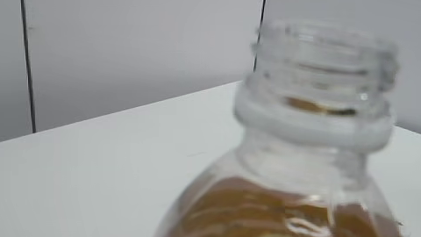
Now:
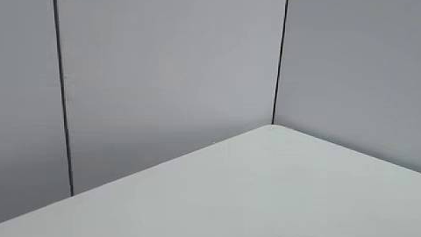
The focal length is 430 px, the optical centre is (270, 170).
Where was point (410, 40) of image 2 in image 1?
out of view
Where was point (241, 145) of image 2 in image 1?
[220, 96]
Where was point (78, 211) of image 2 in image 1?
[39, 150]
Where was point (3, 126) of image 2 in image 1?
out of view
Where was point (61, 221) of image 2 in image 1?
[20, 158]
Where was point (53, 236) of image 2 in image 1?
[11, 172]
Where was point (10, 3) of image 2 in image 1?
out of view
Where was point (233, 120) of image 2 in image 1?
[212, 72]
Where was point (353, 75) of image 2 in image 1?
[339, 25]
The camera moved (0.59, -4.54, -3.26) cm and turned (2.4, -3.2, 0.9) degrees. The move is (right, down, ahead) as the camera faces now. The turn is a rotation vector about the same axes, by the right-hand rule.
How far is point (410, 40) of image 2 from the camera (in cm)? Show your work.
In image 1: out of view, so can't triangulate
Depth by eye ≈ 68.6 cm
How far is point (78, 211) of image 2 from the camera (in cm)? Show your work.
In image 1: (39, 150)
Lens distortion: small
Without the rotation = (39, 150) rotated by (-2.4, 3.2, -0.9) degrees = (69, 172)
Shift in y = 172 - 211 = -39 px
Pixels from centre = 172 - 170 = 2 px
Depth = (focal length * move down - pixels from centre * move ahead) / shift = (430 * (-4.54) - 2 * (-3.26)) / (-39) = (-1952.2 - (-6.52)) / (-39) = -1945.68 / (-39) = 49.9 cm
